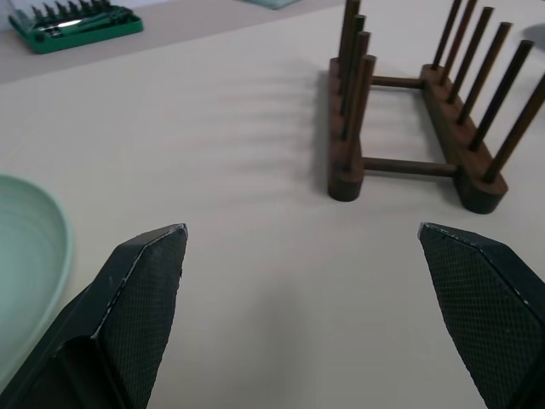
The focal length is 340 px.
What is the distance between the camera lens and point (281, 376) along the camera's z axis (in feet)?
0.462

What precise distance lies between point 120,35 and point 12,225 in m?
0.392

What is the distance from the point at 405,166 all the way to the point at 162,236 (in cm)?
20.6

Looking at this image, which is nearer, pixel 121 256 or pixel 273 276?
pixel 121 256

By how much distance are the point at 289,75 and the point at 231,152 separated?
158 millimetres

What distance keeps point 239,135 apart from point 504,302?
246 millimetres

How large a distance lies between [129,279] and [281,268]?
0.416 feet

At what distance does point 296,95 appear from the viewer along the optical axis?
0.342m

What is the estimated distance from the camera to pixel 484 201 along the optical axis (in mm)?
219

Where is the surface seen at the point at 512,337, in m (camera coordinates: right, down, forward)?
(0.046, 0.025, 0.064)

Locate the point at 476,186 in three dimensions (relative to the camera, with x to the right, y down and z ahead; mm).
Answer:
(132, -14, 217)

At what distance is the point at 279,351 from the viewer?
0.149m

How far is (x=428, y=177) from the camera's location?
252 mm

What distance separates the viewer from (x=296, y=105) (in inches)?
12.87

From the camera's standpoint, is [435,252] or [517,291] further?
[435,252]

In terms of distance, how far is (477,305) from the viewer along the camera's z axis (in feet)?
0.245

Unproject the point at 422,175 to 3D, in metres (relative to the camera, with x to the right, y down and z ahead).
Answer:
(0.113, -0.023, 0.254)

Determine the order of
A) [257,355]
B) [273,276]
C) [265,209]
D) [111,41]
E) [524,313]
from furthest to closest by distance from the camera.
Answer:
[111,41]
[265,209]
[273,276]
[257,355]
[524,313]

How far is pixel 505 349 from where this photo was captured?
0.216 ft

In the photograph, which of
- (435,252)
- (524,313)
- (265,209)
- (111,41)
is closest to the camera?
(524,313)

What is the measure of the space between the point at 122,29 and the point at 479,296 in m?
0.559

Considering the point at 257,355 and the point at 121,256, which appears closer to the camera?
the point at 121,256

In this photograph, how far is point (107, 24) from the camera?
474mm
